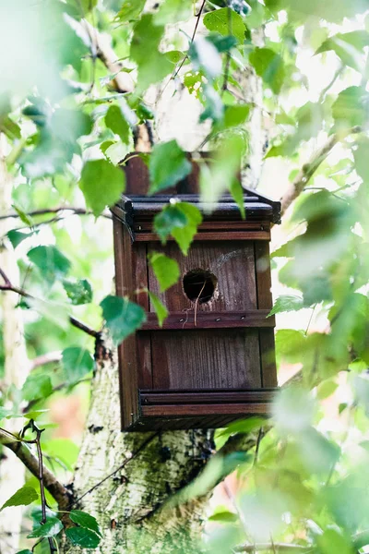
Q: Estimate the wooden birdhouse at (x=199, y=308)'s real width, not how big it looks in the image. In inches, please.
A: around 6.0 inches
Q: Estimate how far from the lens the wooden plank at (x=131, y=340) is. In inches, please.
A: around 48.5 inches
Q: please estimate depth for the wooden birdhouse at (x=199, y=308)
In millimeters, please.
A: around 1200 millimeters
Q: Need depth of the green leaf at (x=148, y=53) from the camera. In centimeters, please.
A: around 87.1 centimeters
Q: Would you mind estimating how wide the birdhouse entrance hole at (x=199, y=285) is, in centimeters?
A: around 3.6 centimeters
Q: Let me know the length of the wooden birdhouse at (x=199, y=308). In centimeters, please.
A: around 26.2 centimeters
